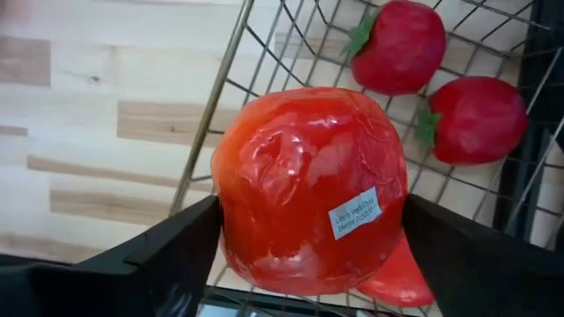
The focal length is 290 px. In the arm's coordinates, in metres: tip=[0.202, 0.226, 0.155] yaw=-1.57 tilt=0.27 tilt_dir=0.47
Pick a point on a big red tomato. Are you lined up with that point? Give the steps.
Big red tomato: at (308, 189)
Where the gripper would land: (313, 208)
Offset right in the image ≈ -0.001 m
Offset up in the image ≈ 0.012 m
Image right, in the arm's axes = (cos(yaw), sin(yaw)) = (cos(-1.57), sin(-1.57)) = (0.001, -1.000)
Image up, in the arm's axes = (-sin(yaw), cos(yaw)) = (1.000, 0.001)
Move = offset right × image right + offset up × image up = -0.001 × (0.001, -1.000) + 0.012 × (1.000, 0.001) = (0.012, 0.001) m
Goal = tip + move = (0.202, 0.226) + (0.012, 0.001) = (0.214, 0.227) m
Distance to move = √(0.012² + 0.001²) = 0.012 m
Lined up (within 0.02 m)? 0.012 < 0.02, so yes
